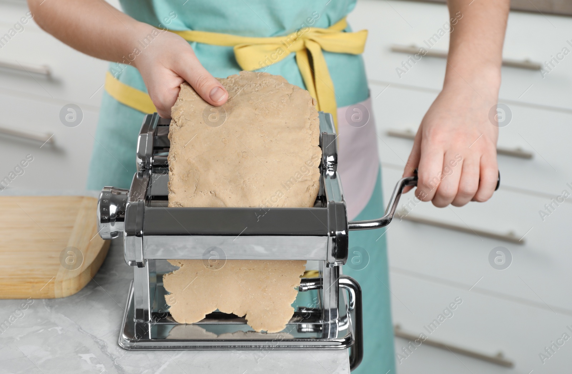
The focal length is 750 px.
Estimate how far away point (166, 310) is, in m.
0.721
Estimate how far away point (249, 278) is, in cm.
70.1
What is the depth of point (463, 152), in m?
0.793
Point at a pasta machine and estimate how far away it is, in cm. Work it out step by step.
Location: (234, 242)
Opposite edges: (99, 228), (358, 285)
Apparent size = sqrt((358 - 99)^2 + (285 - 228)^2) = 265 px
Physical size: about 24.0 cm
Depth = focal length * physical size / apparent size = 750 * 24.0 / 265 = 67.9 cm
